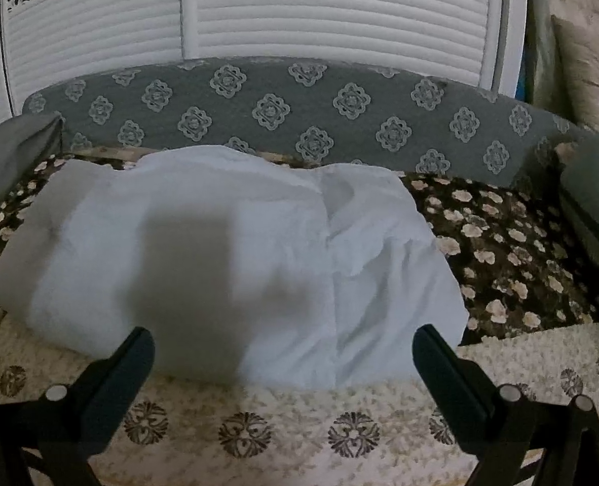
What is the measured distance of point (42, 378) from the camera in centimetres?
21.3

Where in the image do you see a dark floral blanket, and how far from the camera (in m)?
[510,248], 0.466 m

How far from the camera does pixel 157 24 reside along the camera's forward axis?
27.61 inches

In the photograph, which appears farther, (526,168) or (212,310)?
(526,168)

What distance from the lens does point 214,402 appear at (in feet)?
0.85

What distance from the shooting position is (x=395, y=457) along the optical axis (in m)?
0.22

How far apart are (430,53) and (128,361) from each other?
1003 millimetres

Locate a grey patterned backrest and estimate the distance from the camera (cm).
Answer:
[282,111], 63.1 cm

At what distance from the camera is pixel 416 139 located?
63.2cm

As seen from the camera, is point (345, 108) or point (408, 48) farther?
point (408, 48)

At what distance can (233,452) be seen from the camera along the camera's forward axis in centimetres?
22.3

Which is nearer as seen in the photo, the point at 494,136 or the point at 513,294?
the point at 513,294

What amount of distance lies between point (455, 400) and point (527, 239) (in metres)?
0.58

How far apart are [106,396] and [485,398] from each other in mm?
99

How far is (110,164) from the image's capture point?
592mm

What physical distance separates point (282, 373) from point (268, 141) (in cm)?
56.4

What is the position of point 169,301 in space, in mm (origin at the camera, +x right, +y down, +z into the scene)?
(-83, 39, 186)

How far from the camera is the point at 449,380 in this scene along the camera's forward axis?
7.4 centimetres

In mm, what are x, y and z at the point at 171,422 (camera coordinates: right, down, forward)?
(-116, 169, 237)
